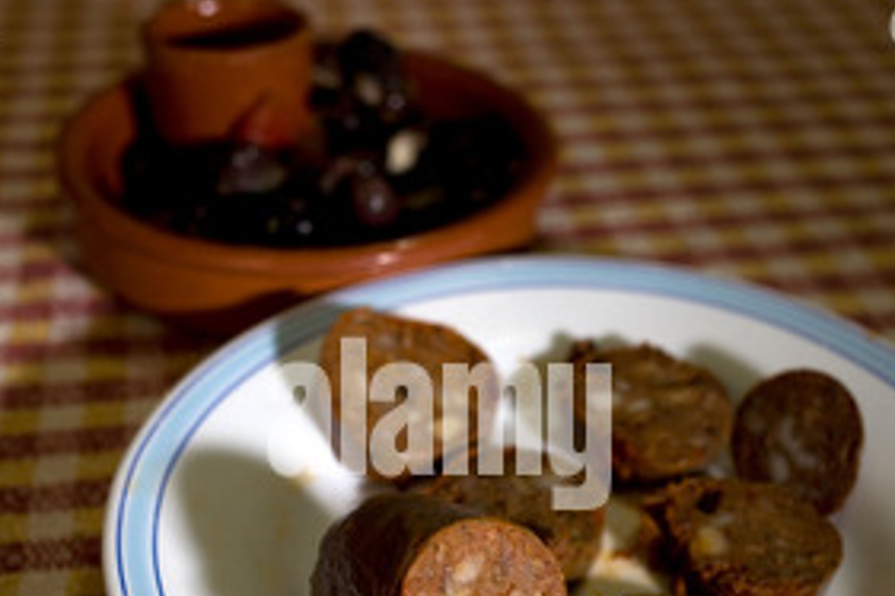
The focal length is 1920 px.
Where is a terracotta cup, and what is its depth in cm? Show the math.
Position in the image: (227, 68)
Edge pixels: (148, 65), (310, 74)
Apparent size = sqrt((310 - 148)**2 + (74 - 65)**2) = 162 px
Real size ~ 4.7 cm
Depth = focal length * real size / apparent size = 1920 * 4.7 / 162 = 55.7 cm
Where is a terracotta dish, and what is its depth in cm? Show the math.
Position in the image: (281, 269)
Edge pixels: (78, 243), (555, 167)
Apparent size = sqrt((555 - 78)**2 + (243 - 167)**2) = 483 px
Real size ~ 13.1 cm
Depth = focal length * real size / apparent size = 1920 * 13.1 / 483 = 52.1 cm
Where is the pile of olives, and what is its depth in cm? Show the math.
Position in the image: (329, 164)
Edge pixels: (122, 192), (517, 138)
Apparent size = sqrt((517 - 122)**2 + (192 - 138)**2) = 399 px
Real size ~ 11.2 cm
Depth = focal length * real size / apparent size = 1920 * 11.2 / 399 = 53.9 cm
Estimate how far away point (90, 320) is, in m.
0.551
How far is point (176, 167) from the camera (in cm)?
54.0
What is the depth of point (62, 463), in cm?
49.6
